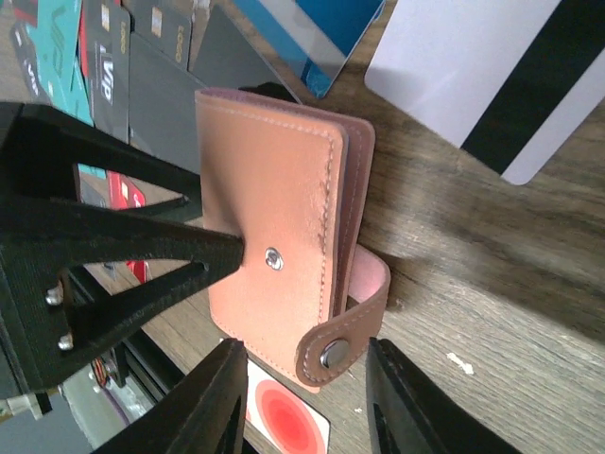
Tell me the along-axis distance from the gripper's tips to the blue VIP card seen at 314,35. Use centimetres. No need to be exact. 6 cm.
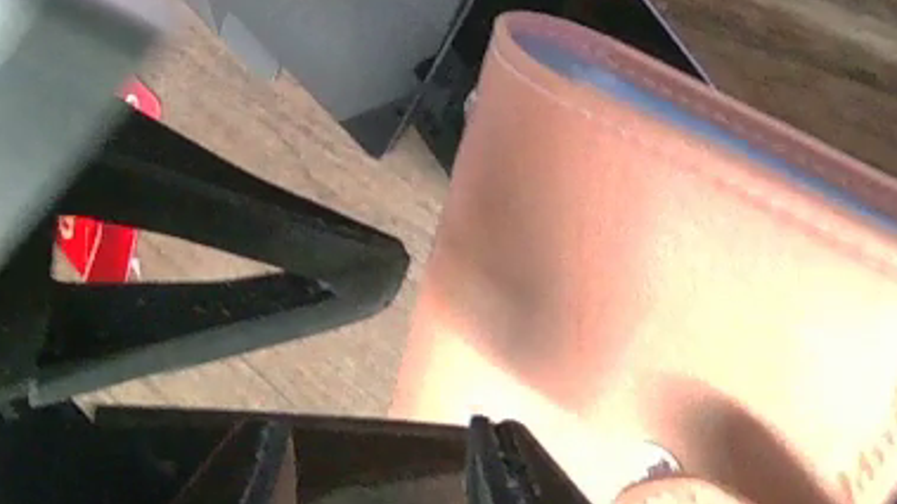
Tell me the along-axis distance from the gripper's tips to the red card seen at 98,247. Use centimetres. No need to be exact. 17 cm.
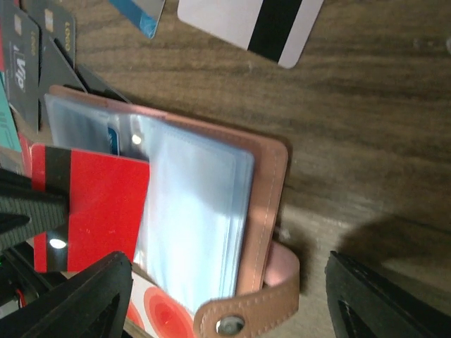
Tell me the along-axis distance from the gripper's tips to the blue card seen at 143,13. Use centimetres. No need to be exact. 6 cm.
